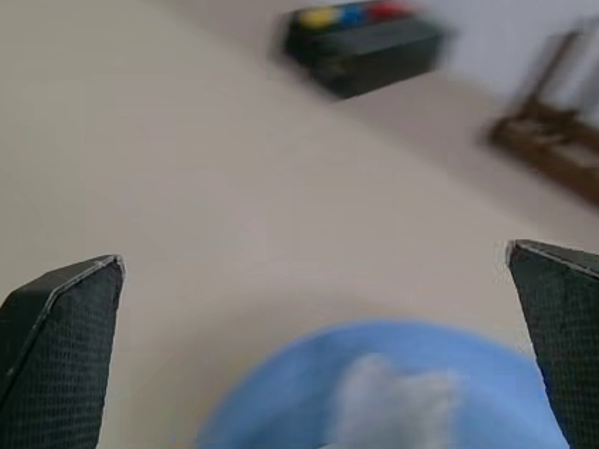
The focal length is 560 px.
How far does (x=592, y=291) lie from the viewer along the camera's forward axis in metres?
0.079

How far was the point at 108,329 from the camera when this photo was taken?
92 millimetres

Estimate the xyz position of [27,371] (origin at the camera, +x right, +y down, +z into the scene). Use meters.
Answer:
(-0.031, 0.017, 0.062)

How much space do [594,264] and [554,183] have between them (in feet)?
1.294

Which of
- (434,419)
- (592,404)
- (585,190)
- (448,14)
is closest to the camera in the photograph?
(592,404)

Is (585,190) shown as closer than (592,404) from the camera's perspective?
No

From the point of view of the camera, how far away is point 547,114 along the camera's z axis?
0.519 metres

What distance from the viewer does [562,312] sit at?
3.42 inches

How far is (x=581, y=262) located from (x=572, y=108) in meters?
0.492

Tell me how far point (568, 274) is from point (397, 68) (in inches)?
17.40

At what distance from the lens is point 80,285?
0.080 meters

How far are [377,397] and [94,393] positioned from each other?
0.398 feet

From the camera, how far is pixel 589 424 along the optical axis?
79 millimetres

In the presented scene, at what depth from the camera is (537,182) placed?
44.0 centimetres

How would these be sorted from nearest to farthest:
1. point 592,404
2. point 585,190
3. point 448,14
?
point 592,404 < point 585,190 < point 448,14

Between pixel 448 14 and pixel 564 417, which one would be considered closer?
pixel 564 417

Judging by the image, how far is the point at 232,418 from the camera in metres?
0.175

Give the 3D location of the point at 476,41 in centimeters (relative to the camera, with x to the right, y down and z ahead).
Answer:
(16.9, -17.5, 54.9)

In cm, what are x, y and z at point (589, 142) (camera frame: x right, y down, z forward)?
(24.9, -7.0, 49.7)

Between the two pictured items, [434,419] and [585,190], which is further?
[585,190]

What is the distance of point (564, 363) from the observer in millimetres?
86

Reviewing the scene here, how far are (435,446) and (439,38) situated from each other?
0.449m
